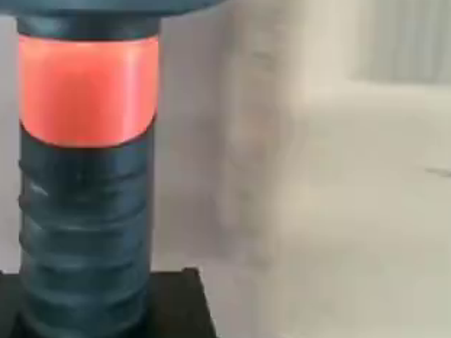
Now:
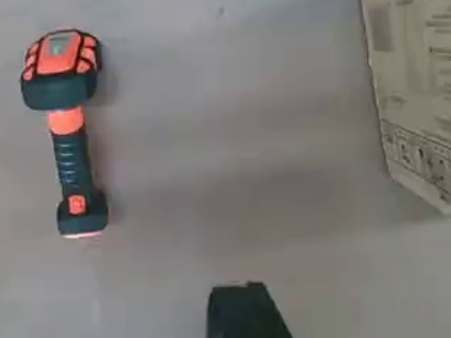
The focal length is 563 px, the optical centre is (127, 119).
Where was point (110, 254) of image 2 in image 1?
out of view
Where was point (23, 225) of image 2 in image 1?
out of view
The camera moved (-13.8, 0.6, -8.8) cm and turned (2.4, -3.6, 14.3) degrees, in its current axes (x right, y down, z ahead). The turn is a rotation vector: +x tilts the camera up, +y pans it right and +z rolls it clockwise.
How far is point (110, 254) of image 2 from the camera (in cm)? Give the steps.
In image 1: out of view, so can't triangulate
Estimated depth ≈ 60.9 cm
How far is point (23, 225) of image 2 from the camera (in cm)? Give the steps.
In image 1: out of view, so can't triangulate
Estimated depth ≈ 61.2 cm
